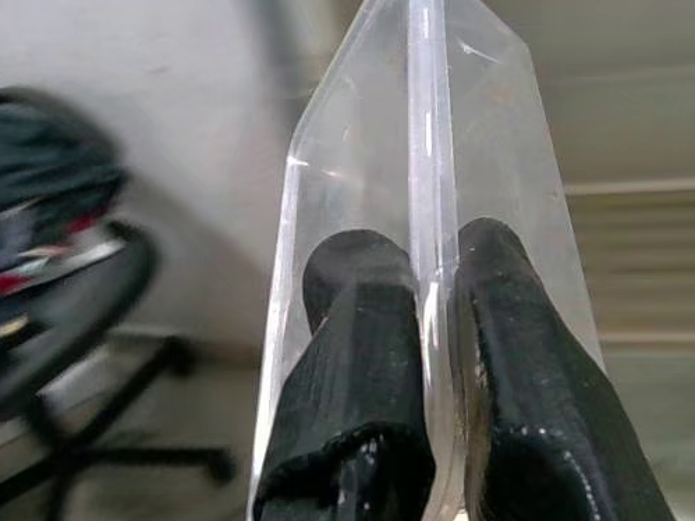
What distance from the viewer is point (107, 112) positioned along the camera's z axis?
945 mm

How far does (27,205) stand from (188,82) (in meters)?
0.28

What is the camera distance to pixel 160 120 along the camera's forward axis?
924 millimetres

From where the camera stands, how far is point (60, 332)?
30.39 inches

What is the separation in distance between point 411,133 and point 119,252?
0.82 meters

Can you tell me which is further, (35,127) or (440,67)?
(35,127)

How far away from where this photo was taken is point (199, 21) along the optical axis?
0.81m

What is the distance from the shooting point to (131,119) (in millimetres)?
940

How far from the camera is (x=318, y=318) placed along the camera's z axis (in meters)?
0.08

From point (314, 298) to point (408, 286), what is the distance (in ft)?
0.05

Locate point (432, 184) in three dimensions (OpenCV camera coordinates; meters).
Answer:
(0.014, -0.013, 0.092)

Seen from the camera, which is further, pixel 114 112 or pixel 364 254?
pixel 114 112

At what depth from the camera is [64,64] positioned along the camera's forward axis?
0.92 metres

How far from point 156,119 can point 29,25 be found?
235mm

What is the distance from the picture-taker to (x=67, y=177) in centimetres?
81.3

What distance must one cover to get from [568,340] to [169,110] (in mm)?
932

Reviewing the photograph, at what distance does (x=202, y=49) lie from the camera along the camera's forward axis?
83.1cm

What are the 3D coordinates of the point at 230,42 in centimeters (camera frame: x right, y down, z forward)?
(-16.9, -31.5, 81.2)

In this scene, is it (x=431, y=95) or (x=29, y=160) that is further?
(x=29, y=160)

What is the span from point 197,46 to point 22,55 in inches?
12.55

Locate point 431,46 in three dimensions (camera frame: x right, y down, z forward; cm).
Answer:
(1.6, -4.1, 10.6)
